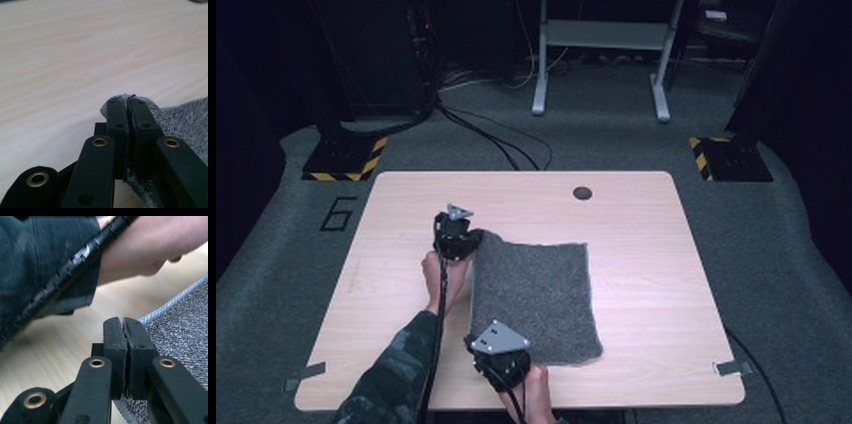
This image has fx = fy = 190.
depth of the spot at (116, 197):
14.0 cm.
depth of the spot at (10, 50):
22.1 cm.
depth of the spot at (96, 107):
18.2 cm.
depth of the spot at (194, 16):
27.5 cm.
